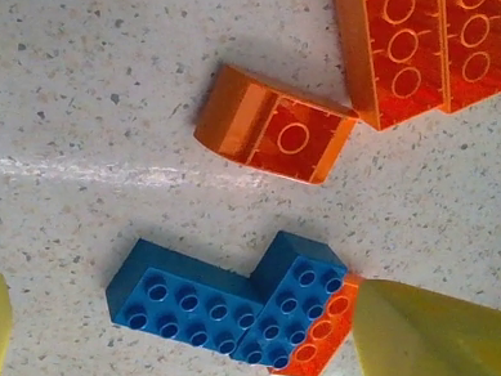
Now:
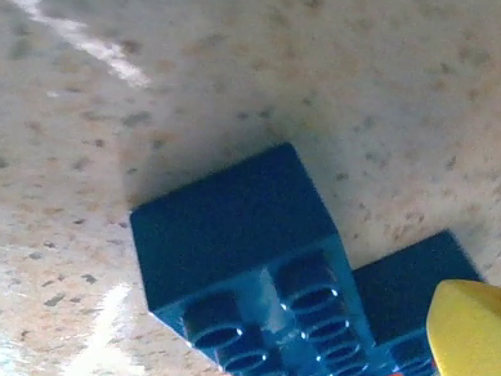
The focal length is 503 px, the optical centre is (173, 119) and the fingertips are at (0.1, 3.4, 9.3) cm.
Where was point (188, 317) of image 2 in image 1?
[125, 317]
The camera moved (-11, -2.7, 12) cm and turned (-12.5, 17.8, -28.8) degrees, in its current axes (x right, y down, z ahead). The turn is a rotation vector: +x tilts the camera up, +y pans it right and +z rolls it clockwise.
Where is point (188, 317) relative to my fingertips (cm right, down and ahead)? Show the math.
Match in image 1: (125, 317)
Lens distortion: small
Corrected for the turn = (125, 317) rotated by (12.5, -17.8, 28.8) degrees = (-100, 127)
Parallax in x = -100 − 188 = -288 px
Pixels from centre = -100 − 173 = -273 px
Depth = (focal length × move right − pixels from centre × move ahead) / parallax = (503 × (-11) − (-273) × 12) / (-288) = (-5533 − (-3276)) / (-288) = -2257 / (-288) = 7.8 cm
Right of the camera = (x − centre x) × depth / focal length = (188 − 173) × 7.8 / 503 = 0.2 cm
Down from the camera = (y − centre y) × depth / focal length = (317 − 119) × 7.8 / 503 = 3.1 cm
From the fingertips = (right, down, depth) − fingertips = (0.2, 3.1, 7.8) − (0.1, 3.4, 9.3) = (0.1, -0.3, -1.5) cm
Between the fingers? yes
